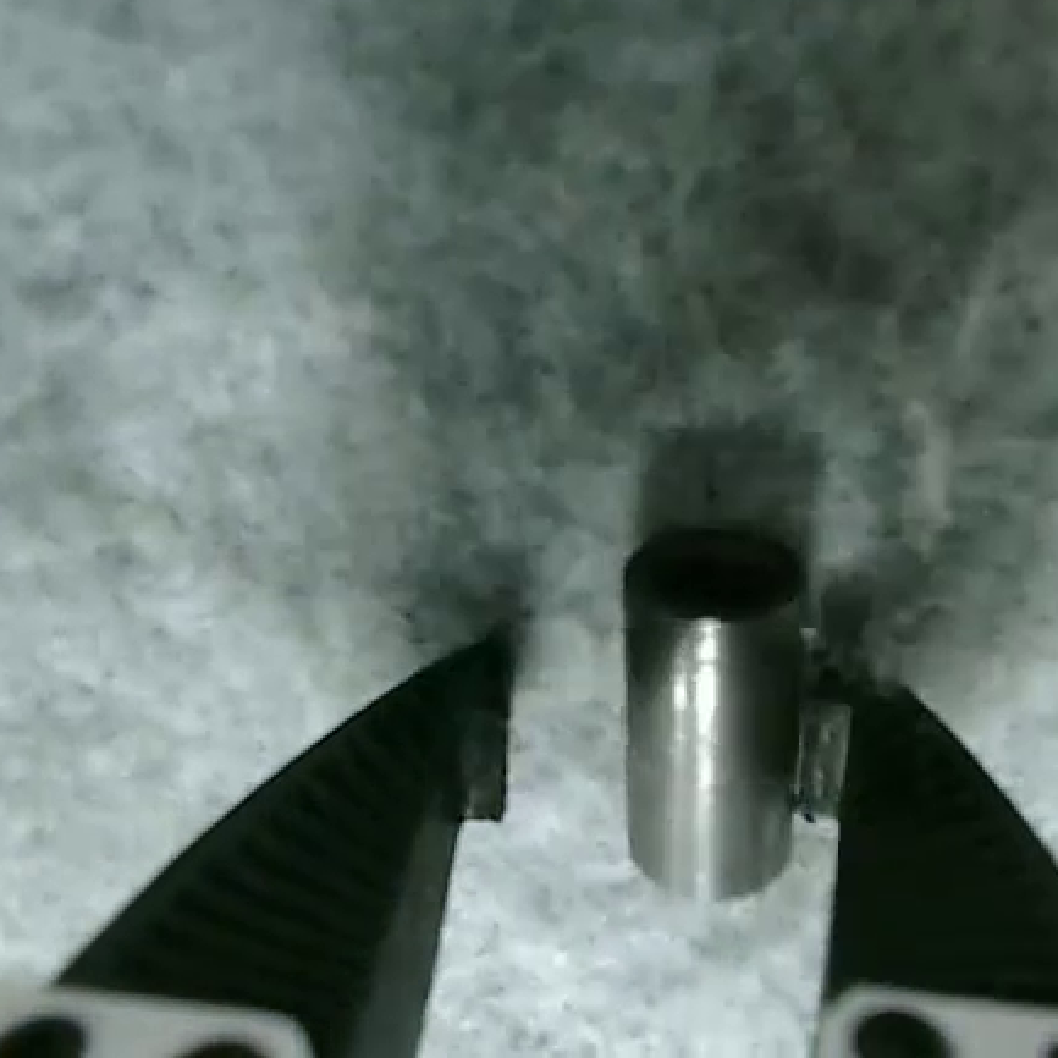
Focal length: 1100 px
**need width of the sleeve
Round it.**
2cm

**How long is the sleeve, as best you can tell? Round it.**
4cm

